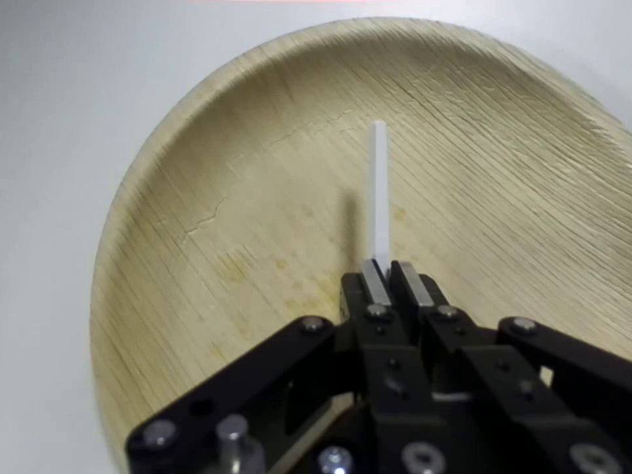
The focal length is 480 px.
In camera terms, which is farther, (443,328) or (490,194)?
(490,194)

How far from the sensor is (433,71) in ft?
0.696

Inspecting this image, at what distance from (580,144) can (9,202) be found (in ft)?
0.858

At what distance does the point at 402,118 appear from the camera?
0.218 m

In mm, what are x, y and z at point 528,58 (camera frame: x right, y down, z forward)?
(90, -75, 206)

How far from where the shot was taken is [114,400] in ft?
0.612

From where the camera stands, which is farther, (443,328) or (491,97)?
(491,97)

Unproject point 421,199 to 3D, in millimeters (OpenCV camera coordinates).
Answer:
(47, -17, 217)

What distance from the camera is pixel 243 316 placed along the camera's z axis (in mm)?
209

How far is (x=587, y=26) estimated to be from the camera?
0.236 m

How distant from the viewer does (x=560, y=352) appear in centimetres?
11.6

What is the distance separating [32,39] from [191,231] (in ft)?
0.442

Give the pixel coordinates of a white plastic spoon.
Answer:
(378, 191)

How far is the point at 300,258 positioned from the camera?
0.213 m

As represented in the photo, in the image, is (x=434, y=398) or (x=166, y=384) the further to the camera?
(x=166, y=384)

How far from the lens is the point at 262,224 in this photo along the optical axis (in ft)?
0.698

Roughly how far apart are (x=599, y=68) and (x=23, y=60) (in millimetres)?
280

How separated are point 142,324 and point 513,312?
0.157 m
